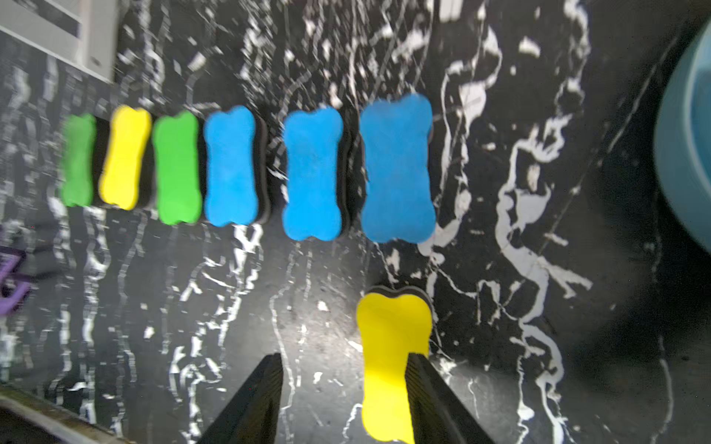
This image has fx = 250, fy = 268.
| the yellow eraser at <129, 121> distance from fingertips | 23.1 cm |
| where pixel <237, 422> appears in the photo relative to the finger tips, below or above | below |
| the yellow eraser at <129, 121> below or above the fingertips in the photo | above |
